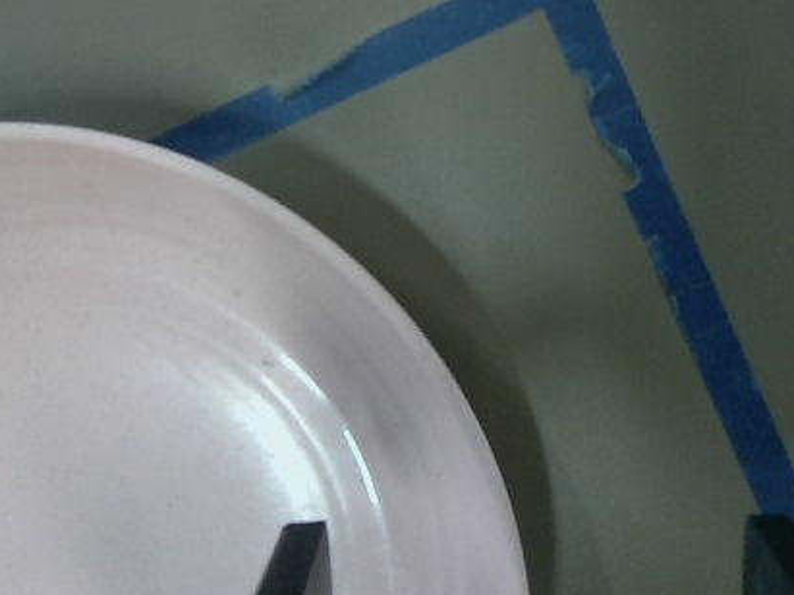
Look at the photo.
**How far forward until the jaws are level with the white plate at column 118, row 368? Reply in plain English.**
The forward offset of the white plate at column 118, row 368 from the gripper's fingertips along the approach axis is 3.7 centimeters.

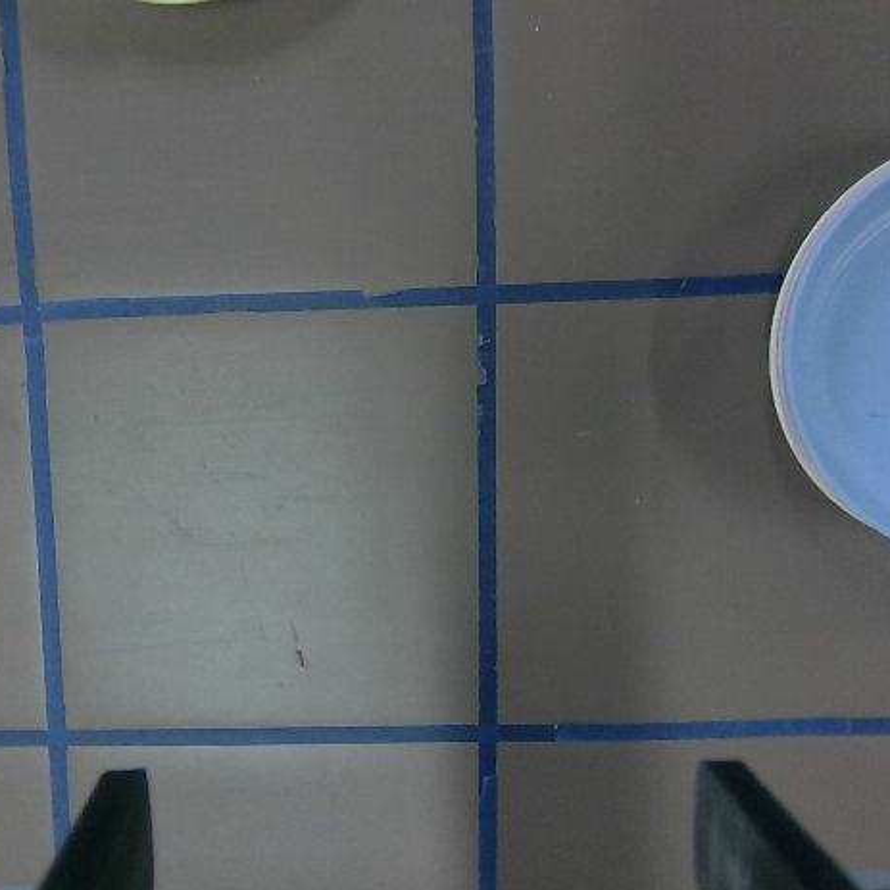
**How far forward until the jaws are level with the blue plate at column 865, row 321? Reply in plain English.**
The forward offset of the blue plate at column 865, row 321 from the gripper's fingertips along the approach axis is 30.4 centimeters.

